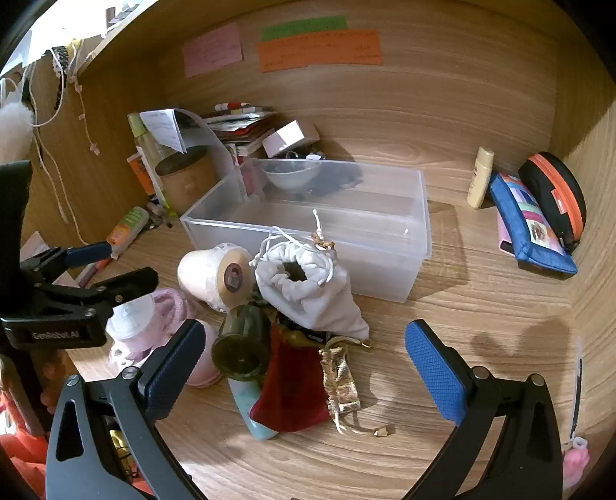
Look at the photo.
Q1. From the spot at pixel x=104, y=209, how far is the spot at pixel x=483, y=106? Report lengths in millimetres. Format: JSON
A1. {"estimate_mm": 685}

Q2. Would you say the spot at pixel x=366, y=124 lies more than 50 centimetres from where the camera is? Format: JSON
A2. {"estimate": false}

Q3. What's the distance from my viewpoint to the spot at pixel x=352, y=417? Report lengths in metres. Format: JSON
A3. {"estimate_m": 0.153}

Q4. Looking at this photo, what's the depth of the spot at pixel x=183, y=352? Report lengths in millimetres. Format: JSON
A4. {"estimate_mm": 78}

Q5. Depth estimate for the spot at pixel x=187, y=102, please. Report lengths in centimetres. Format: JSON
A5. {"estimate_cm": 39.7}

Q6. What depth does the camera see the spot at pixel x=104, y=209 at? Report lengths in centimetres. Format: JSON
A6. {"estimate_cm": 33.1}

